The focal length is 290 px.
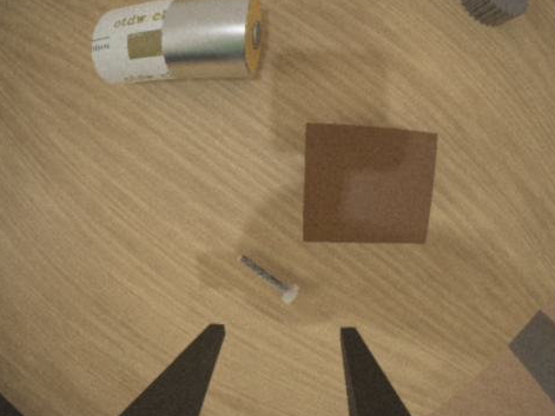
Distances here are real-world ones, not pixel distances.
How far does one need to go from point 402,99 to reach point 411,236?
0.201 feet

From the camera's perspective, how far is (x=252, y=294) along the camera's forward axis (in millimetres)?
137

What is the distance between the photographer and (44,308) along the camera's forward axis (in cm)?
15.8

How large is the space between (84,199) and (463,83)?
0.642 feet

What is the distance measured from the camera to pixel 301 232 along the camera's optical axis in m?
0.127

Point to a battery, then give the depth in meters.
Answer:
(180, 39), 0.082 meters

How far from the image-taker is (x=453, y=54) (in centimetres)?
10.2

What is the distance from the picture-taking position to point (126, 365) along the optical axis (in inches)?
6.33

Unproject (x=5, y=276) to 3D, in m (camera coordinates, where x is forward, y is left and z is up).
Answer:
(0.157, 0.219, -0.050)

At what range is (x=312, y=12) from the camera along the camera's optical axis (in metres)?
0.104

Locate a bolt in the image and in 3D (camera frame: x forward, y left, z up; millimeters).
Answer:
[286, 289], at (128, -4, -37)

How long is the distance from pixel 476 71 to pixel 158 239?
0.171m

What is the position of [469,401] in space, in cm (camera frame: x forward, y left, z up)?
(120.0, -112.4, -116.7)

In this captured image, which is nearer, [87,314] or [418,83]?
[418,83]

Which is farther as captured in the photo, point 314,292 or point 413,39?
point 314,292

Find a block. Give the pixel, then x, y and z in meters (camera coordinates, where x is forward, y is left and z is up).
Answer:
(367,184), at (0.083, -0.026, 0.007)

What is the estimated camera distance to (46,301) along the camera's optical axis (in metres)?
0.156

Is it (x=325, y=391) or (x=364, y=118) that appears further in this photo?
(x=325, y=391)

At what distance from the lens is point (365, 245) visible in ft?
0.414
